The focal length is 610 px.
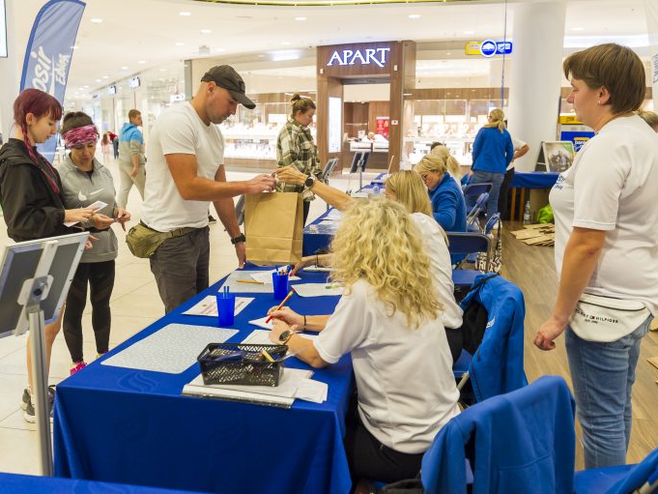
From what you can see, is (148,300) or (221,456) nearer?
(221,456)

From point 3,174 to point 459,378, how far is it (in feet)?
6.80

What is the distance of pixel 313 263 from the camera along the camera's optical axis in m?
2.92

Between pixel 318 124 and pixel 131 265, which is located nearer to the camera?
pixel 131 265

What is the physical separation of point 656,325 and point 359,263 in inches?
140

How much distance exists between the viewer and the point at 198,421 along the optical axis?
1585 millimetres

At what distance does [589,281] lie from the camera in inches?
70.4

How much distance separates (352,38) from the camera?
47.1ft

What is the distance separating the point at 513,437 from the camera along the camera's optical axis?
125 centimetres

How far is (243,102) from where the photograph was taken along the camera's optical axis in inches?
106

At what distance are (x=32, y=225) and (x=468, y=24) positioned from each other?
11.6 meters

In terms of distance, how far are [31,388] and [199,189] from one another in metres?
1.38

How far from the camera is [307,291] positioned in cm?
258

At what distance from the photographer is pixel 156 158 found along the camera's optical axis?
260 cm

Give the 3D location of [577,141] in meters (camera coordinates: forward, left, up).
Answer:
(9.92, -3.99, 1.69)

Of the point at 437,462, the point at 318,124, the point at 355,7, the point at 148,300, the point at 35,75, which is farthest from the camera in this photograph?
the point at 318,124

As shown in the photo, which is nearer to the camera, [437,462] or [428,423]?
[437,462]

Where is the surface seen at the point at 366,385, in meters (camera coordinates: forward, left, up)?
(1.72, -0.11, -0.39)

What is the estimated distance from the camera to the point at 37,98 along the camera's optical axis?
2622mm

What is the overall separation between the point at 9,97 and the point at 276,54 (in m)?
10.5

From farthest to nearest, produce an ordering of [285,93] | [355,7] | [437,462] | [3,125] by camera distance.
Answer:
1. [285,93]
2. [355,7]
3. [3,125]
4. [437,462]

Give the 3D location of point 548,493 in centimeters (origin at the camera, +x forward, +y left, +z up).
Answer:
(132, -47, -53)

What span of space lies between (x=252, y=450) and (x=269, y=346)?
0.28 m
